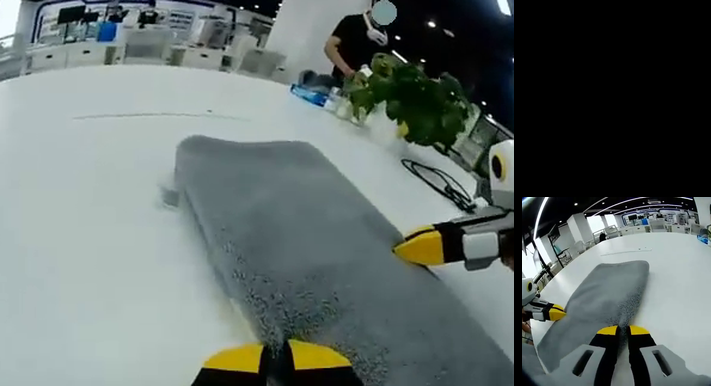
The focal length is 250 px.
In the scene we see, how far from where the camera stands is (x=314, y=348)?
90mm

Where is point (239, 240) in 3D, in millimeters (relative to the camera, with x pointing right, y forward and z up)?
(-11, 157, -30)

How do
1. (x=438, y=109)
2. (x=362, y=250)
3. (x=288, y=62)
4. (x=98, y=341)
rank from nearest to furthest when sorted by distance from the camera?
(x=98, y=341), (x=362, y=250), (x=438, y=109), (x=288, y=62)

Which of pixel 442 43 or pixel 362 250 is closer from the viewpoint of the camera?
pixel 362 250

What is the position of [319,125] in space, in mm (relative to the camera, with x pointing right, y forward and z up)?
(144, 574, 164)

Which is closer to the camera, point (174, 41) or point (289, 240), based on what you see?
point (289, 240)

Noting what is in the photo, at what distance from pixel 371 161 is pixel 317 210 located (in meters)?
0.33

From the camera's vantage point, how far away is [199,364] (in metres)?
0.10

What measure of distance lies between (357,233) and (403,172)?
0.39 meters

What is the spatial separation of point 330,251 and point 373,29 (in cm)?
175.4

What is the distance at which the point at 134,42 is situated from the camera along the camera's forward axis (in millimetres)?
1941

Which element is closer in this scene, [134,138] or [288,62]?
[134,138]

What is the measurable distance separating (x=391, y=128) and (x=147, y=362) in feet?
2.52

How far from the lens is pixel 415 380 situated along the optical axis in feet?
0.30

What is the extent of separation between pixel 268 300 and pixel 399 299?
0.320ft

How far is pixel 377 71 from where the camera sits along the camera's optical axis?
0.63 meters

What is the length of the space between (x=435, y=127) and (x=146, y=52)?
2.50 meters

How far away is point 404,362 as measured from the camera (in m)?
0.10

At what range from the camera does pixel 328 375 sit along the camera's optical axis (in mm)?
68

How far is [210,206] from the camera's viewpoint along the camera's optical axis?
177mm

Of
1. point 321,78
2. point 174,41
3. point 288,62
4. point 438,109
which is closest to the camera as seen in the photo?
point 438,109

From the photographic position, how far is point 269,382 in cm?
9.2

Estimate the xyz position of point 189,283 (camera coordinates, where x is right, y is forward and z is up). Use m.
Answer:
(-0.041, 0.138, -0.052)
